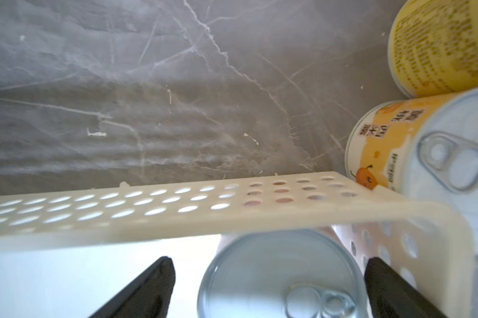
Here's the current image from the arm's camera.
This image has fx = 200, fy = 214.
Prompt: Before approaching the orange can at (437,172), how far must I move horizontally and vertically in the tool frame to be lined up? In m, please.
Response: Right by 0.073 metres, up by 0.043 metres.

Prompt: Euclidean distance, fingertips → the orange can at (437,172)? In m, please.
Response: 0.086 metres.

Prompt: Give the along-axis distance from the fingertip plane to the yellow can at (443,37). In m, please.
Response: 0.047 metres.

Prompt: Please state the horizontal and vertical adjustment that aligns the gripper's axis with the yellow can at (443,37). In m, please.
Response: Right by 0.084 metres, up by 0.092 metres.

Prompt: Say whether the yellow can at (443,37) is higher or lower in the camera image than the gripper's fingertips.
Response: Higher.

